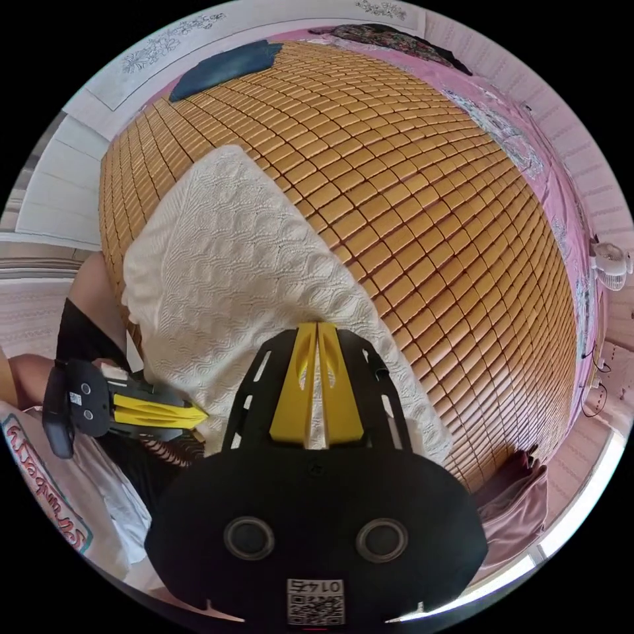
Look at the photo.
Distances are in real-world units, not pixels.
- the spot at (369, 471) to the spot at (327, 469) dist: 12mm
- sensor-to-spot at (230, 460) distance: 44mm
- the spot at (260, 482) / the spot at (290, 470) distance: 9mm
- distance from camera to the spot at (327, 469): 43mm
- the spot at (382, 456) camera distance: 46mm
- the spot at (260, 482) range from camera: 39mm
